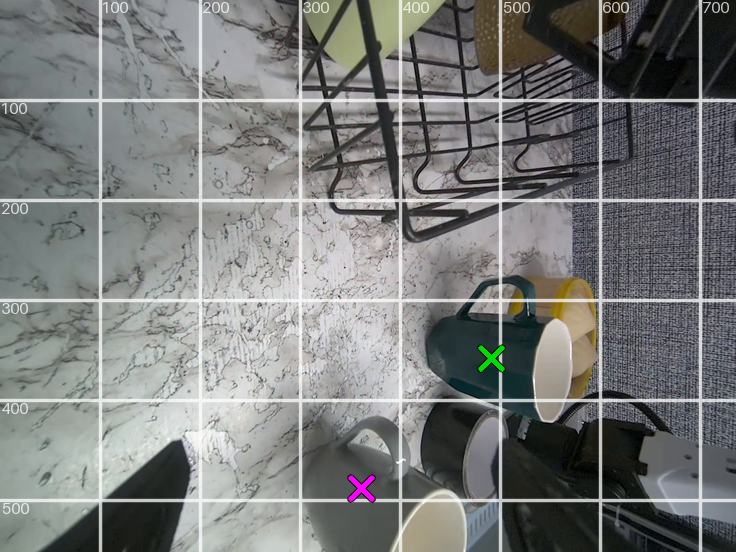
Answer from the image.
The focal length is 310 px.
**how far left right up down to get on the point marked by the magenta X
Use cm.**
right 1.7 centimeters, then down 11.2 centimeters

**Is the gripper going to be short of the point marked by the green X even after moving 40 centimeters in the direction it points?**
no

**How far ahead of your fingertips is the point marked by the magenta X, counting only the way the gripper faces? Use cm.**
6.1 centimeters

